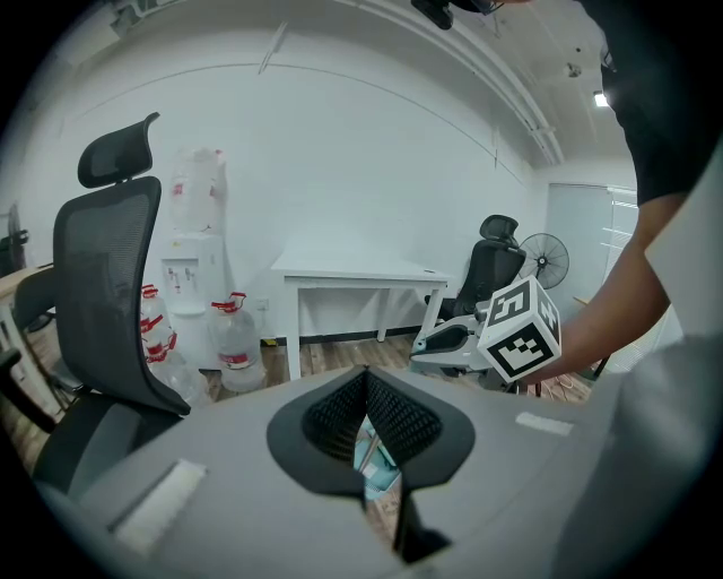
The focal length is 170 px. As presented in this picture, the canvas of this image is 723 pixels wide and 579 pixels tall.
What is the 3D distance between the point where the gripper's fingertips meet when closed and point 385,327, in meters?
1.376

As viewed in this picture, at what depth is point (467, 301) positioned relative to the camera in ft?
3.464

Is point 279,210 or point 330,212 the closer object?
point 279,210

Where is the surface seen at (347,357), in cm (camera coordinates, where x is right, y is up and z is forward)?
(-12.0, -53.9, 124.0)

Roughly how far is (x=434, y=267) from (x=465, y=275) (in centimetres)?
49.6

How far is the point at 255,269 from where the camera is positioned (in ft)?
3.330

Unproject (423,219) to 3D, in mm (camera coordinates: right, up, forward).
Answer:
(492, 553, 1310)

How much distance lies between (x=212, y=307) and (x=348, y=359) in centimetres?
95.0

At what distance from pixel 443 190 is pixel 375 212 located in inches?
26.81

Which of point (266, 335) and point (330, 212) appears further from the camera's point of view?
point (266, 335)

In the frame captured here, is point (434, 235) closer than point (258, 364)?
No

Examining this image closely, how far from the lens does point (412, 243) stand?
53.14 inches

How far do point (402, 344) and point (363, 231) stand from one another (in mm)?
1027

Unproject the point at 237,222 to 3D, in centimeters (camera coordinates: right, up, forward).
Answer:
(-77.9, 40.4, 88.8)

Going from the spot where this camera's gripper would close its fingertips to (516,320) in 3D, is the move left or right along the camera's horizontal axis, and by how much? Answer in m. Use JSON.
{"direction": "right", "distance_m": 0.127}

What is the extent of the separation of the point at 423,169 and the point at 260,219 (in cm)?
125.6

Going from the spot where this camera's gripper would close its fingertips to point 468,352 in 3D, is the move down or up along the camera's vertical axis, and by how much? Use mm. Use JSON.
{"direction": "down", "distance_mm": 28}

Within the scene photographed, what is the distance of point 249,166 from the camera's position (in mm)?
801

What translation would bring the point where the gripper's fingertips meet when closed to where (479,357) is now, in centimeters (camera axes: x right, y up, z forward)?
(12.9, -3.0, 6.0)

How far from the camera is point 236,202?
84.8 cm

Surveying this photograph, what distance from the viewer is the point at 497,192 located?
1505 mm

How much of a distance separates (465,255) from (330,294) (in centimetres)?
140.6

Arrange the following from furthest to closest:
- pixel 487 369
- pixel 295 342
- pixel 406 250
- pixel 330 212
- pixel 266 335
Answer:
1. pixel 406 250
2. pixel 266 335
3. pixel 330 212
4. pixel 295 342
5. pixel 487 369

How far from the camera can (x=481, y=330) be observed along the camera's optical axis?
0.185 metres

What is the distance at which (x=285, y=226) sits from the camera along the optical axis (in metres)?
1.002

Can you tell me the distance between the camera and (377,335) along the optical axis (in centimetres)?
148.0

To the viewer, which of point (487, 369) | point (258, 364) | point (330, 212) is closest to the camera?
point (487, 369)
